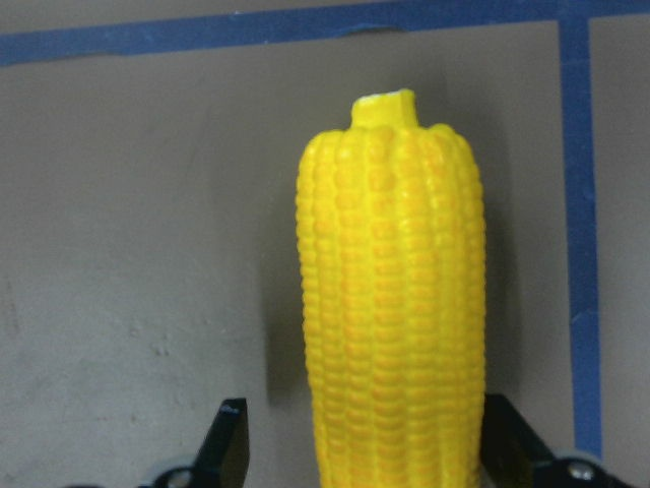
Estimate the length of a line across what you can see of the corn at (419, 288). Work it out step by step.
Physical span ≈ 4.7 cm
Opposite edges: (303, 290), (483, 288)
Apparent span = √((483 - 303)² + (290 - 288)²) = 180 px
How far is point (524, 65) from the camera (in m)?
0.150
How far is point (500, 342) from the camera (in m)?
0.160
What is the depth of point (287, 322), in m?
0.158
